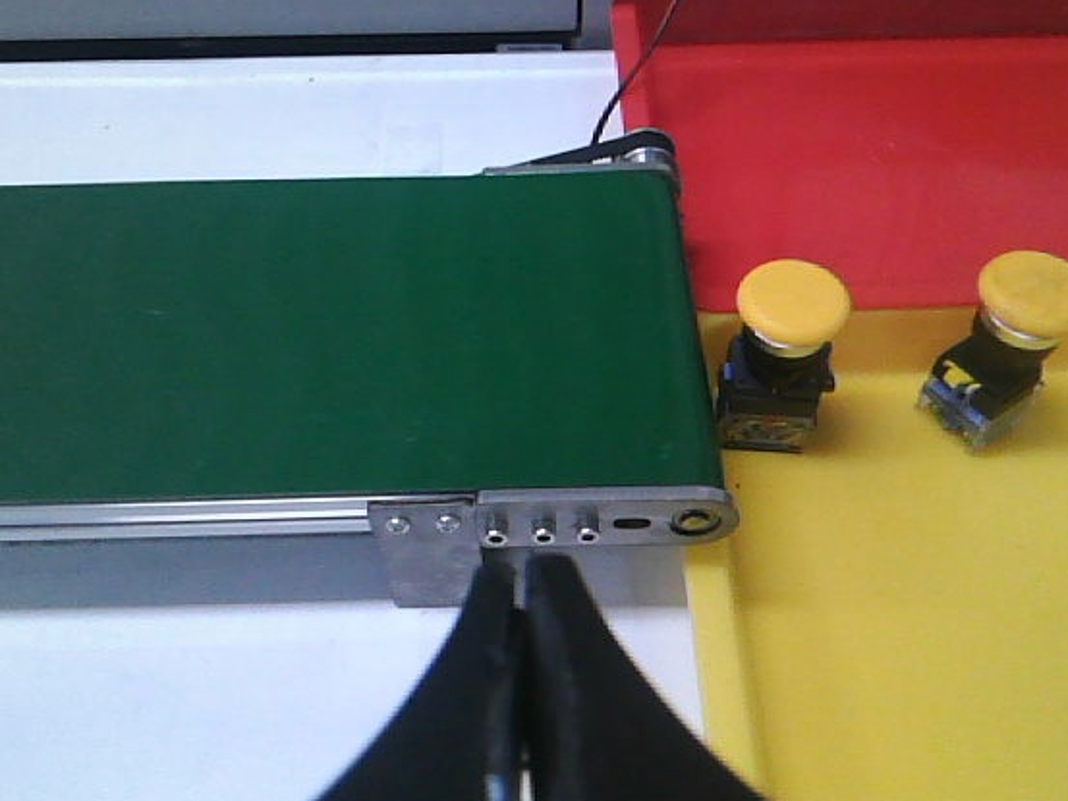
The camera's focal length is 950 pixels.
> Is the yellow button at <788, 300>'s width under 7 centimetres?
yes
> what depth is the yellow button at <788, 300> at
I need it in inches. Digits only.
12.8
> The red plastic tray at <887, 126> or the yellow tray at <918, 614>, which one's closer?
yellow tray
